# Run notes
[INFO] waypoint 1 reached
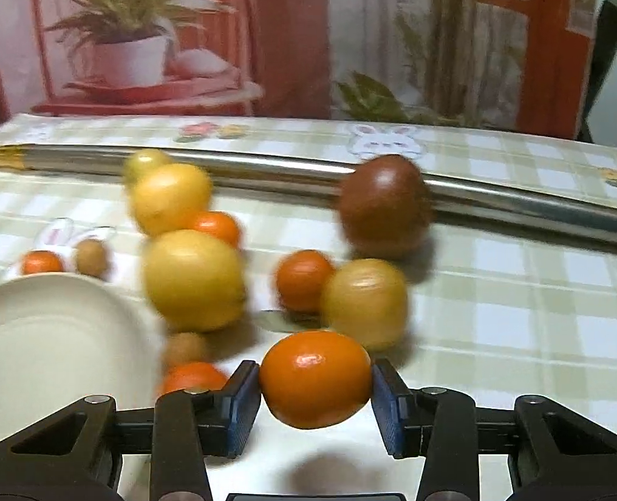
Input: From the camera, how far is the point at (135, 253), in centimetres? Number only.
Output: 31.2
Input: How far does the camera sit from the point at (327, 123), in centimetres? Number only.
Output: 46.9
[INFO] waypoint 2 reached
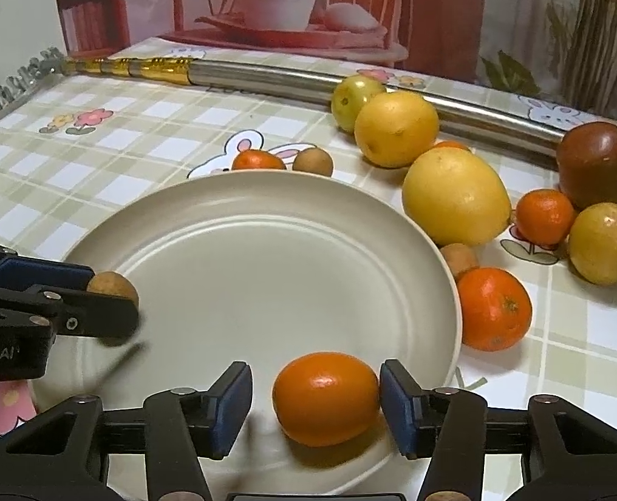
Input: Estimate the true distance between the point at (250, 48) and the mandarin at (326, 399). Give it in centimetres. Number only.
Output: 72.3
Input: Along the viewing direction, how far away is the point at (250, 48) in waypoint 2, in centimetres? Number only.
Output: 73.6
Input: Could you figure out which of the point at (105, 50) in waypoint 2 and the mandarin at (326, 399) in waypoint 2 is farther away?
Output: point at (105, 50) in waypoint 2
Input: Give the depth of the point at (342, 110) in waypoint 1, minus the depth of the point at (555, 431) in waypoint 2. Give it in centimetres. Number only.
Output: 60.3
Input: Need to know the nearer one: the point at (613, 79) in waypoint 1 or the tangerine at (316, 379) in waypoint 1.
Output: tangerine at (316, 379) in waypoint 1
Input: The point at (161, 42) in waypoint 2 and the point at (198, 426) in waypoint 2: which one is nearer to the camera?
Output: point at (198, 426) in waypoint 2
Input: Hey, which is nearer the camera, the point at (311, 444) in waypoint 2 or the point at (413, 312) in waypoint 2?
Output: point at (311, 444) in waypoint 2
